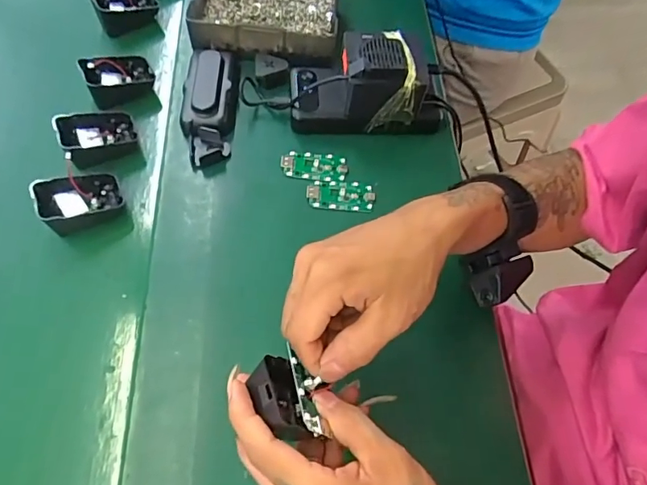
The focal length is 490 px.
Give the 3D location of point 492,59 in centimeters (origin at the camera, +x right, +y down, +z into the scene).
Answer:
(25.5, -27.6, 73.5)

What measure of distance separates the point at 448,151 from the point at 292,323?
0.311 metres

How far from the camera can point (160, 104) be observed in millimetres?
551

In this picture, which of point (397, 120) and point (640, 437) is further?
point (397, 120)

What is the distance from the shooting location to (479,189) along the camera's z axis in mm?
349

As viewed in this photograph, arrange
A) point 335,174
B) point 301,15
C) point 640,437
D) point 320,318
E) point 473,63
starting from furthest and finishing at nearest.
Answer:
point 473,63 > point 301,15 > point 335,174 > point 640,437 > point 320,318

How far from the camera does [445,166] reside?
0.506 meters

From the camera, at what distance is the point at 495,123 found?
871mm

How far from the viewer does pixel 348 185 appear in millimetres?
476

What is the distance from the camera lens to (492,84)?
76.5cm

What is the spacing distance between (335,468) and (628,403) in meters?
0.274

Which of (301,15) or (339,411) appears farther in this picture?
(301,15)

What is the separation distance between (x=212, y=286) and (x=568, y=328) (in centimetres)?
36.2

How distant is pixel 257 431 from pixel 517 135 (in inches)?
33.85

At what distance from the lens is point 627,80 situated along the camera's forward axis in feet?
5.175

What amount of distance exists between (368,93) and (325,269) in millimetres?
243

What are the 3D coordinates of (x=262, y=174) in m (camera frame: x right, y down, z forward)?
(-0.060, -0.066, 0.476)

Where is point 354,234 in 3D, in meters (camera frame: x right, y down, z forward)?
(0.019, -0.005, 0.301)

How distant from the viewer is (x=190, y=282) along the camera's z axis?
16.54 inches

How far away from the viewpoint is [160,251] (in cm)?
42.9

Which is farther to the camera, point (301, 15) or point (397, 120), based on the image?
point (301, 15)

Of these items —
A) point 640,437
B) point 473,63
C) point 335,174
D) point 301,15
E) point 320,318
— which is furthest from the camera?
point 473,63

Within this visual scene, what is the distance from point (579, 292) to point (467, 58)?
0.386 m
